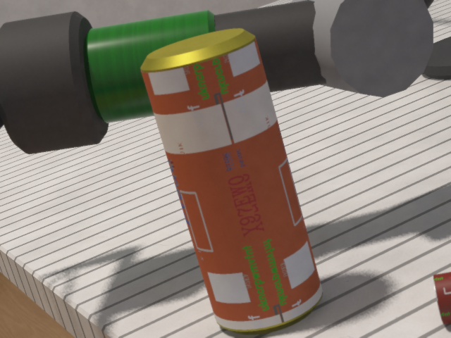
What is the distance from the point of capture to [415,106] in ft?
2.466

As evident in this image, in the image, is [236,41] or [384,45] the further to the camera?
[384,45]

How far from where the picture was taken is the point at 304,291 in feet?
1.448

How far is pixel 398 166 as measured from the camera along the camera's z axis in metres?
0.623

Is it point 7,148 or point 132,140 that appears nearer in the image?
point 132,140

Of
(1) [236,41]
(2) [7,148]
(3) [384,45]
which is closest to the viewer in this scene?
(1) [236,41]

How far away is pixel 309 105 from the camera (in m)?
0.850

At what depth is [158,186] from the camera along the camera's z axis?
28.78 inches

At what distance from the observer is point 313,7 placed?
48.9 cm

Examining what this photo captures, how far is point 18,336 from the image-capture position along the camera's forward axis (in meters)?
2.509

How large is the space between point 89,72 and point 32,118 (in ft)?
0.121

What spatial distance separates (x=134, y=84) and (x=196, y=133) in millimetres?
85

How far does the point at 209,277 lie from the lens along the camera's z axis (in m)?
0.444

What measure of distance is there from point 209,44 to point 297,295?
0.120 meters

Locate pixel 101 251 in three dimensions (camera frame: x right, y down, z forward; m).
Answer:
(-0.080, 0.053, 0.621)

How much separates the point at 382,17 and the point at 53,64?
0.536ft

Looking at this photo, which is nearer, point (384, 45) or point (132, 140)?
point (384, 45)

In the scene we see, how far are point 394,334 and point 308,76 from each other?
14.7cm

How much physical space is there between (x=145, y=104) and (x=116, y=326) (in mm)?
115

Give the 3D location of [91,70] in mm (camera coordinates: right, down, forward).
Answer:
(-67, -50, 488)

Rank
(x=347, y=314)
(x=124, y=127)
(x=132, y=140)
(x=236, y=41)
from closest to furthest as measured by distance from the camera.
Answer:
(x=236, y=41) < (x=347, y=314) < (x=132, y=140) < (x=124, y=127)

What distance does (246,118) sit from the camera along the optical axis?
0.416 metres

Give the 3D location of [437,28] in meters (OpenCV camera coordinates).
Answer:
(0.226, -0.150, 1.029)
